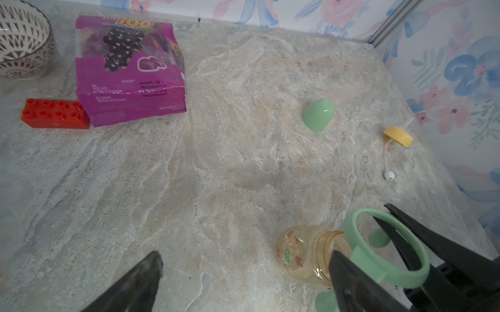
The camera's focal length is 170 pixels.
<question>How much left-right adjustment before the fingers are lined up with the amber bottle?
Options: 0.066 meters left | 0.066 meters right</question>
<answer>0.066 meters right</answer>
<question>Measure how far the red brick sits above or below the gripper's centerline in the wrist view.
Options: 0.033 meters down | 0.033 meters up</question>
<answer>0.033 meters up</answer>
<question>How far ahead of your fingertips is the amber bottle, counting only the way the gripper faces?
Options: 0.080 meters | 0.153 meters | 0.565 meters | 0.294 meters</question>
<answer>0.080 meters</answer>
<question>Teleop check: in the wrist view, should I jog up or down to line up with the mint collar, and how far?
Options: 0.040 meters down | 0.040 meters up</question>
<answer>0.040 meters down</answer>
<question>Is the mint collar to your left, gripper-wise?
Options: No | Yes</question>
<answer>No</answer>
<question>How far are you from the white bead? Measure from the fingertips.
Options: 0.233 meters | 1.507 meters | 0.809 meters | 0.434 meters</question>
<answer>0.434 meters</answer>
